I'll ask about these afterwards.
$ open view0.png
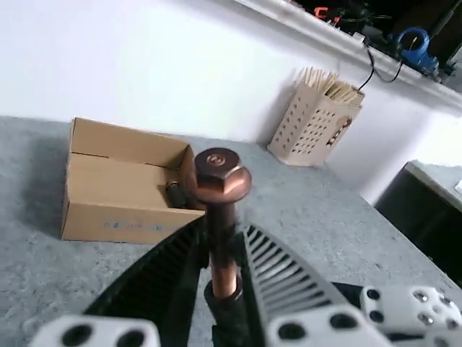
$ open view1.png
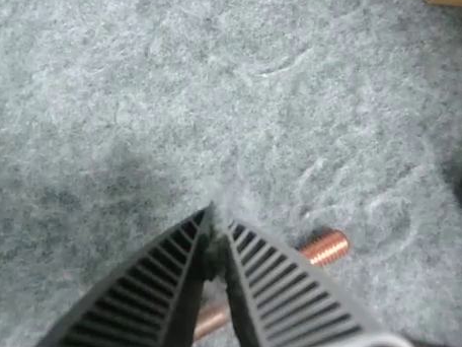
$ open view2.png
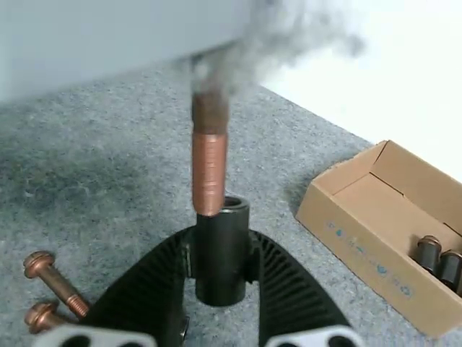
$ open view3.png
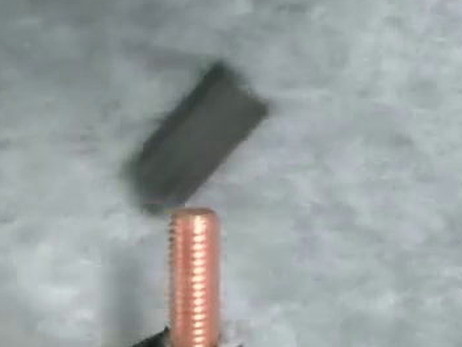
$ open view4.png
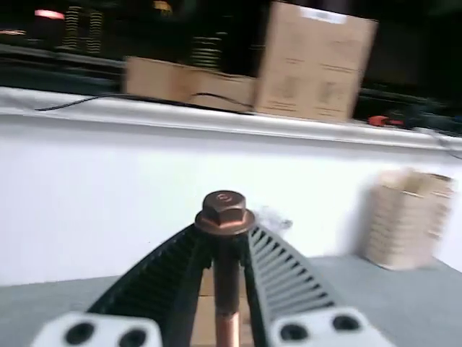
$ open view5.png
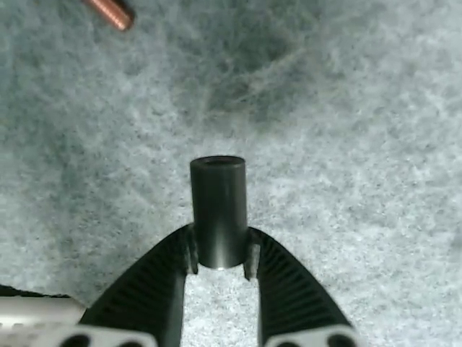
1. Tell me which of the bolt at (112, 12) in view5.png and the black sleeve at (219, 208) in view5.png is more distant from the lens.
bolt
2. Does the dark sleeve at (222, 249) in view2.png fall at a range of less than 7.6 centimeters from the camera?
No.
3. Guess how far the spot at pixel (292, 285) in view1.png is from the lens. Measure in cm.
9.5
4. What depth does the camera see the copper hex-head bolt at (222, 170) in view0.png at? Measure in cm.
10.1
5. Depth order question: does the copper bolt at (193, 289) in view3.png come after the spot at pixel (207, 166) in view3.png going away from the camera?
No.
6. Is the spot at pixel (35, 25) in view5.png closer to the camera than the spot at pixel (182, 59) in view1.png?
Yes.
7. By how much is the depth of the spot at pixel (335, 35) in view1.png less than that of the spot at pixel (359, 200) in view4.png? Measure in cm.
46.4
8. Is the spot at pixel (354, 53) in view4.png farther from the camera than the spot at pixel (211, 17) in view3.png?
Yes.
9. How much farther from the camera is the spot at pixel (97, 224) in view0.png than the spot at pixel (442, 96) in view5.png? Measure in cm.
15.3
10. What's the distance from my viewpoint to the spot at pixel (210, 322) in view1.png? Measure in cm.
15.4
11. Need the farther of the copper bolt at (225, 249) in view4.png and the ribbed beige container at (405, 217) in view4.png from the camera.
ribbed beige container
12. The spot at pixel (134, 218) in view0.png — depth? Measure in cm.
31.8
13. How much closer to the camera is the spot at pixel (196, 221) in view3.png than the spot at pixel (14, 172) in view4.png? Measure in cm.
30.8
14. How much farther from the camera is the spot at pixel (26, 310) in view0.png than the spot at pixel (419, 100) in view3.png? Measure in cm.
9.4
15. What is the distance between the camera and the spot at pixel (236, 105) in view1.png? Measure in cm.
17.5
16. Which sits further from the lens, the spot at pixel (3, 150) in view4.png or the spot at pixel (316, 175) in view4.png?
spot at pixel (316, 175) in view4.png
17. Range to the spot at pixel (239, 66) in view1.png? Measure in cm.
17.8
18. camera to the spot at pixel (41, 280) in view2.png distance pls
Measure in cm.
23.2
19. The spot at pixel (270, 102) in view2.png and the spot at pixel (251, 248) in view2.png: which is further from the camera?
spot at pixel (270, 102) in view2.png
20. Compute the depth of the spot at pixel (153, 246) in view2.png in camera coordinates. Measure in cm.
27.0
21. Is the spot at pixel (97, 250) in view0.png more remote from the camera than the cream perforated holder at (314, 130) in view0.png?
No.
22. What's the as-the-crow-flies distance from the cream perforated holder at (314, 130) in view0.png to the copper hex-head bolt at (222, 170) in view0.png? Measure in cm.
54.7
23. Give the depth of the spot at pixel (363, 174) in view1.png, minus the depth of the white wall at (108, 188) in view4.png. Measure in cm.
-30.0
